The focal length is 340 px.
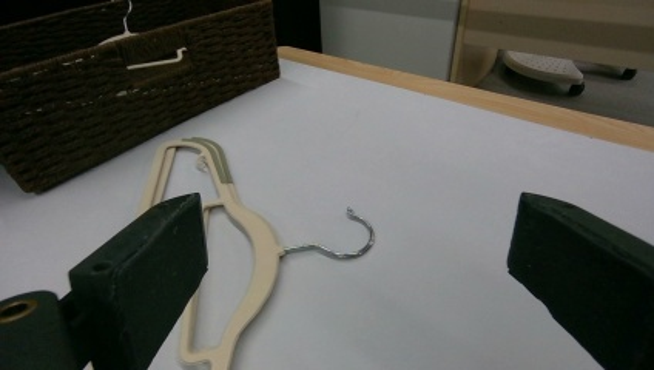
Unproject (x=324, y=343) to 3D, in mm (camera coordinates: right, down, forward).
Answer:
(-1, 105, 221)

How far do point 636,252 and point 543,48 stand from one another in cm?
148.9

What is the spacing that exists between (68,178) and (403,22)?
1.445m

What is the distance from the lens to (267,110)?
47.6cm

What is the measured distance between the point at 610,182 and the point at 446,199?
153 mm

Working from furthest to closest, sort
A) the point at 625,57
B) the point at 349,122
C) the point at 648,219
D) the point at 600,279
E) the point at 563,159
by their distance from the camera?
the point at 625,57
the point at 349,122
the point at 563,159
the point at 648,219
the point at 600,279

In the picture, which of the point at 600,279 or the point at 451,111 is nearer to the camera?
the point at 600,279

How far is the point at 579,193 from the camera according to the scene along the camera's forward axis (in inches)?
11.93

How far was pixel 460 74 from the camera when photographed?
4.991 ft

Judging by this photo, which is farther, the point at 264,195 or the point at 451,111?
the point at 451,111

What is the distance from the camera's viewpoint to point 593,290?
0.228 ft

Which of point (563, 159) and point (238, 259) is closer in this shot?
point (238, 259)

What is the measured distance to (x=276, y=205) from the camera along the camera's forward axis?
0.325m

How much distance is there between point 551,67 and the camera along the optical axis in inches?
63.58

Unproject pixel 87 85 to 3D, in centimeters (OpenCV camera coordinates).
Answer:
(-25.9, -10.8, 36.1)

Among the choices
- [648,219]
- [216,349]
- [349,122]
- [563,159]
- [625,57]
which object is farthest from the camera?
[625,57]

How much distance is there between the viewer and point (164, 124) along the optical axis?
44.2cm

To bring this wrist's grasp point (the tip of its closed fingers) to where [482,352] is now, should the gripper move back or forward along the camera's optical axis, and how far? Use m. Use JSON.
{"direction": "forward", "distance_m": 0.095}

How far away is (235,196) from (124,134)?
0.186 metres

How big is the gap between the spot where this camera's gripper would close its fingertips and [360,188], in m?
0.223

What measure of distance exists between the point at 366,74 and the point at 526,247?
1.746 ft

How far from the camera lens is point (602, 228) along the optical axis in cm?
7.1

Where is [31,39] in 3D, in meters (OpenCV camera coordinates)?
(-0.451, -0.223, 0.511)

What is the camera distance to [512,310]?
0.226 meters

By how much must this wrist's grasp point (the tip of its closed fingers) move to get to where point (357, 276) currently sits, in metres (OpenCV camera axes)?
(0.015, 0.064, 0.145)

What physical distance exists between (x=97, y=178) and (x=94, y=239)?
0.106 metres

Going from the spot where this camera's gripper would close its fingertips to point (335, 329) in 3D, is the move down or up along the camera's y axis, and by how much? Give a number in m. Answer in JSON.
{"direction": "down", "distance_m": 0.092}
